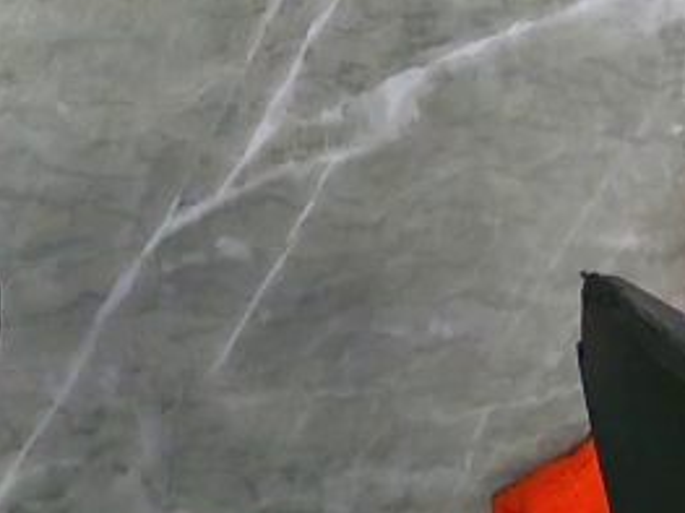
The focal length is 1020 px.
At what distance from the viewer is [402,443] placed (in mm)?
270

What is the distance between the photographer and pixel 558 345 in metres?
0.281

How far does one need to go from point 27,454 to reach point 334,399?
0.075 metres

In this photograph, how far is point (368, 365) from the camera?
0.863ft

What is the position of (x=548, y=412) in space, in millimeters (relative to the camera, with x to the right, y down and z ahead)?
(56, 42, 283)

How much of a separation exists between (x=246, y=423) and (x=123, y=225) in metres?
0.058

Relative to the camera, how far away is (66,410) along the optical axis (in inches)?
9.43

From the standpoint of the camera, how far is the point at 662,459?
0.115 m

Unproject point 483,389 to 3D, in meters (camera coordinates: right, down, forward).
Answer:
(0.037, 0.035, 0.275)

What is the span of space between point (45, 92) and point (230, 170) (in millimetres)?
46

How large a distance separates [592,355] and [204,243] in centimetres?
12.1

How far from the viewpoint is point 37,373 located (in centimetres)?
23.6

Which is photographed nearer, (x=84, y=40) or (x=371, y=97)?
(x=84, y=40)

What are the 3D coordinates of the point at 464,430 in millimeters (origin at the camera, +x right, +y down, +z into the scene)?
(32, 46, 276)

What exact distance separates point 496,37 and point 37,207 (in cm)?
12.1

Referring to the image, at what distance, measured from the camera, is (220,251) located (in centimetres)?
24.5

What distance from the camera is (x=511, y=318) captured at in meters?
0.274

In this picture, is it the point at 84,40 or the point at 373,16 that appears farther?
the point at 373,16

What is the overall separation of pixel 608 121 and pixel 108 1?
0.443 feet

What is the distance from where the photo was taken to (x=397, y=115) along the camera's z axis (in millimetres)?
254
